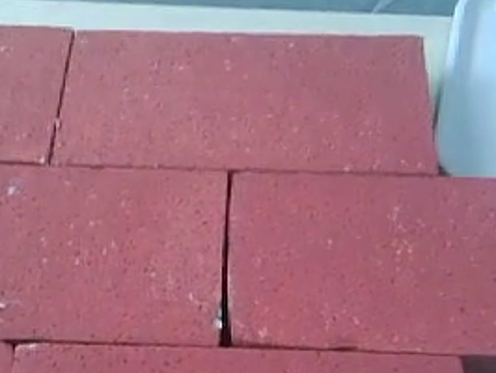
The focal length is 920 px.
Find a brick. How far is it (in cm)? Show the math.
Location: (151, 99)
Edges: (63, 97), (429, 105)
Size in pixels = sqrt((429 - 63)^2 + (105 - 97)^2) = 366 px
True size ≈ 23.6 cm
Depth = focal length * true size / size in pixels = 920 * 23.6 / 366 = 59.3 cm
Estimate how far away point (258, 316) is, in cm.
50.5
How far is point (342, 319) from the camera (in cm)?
50.3
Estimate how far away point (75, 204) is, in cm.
55.2
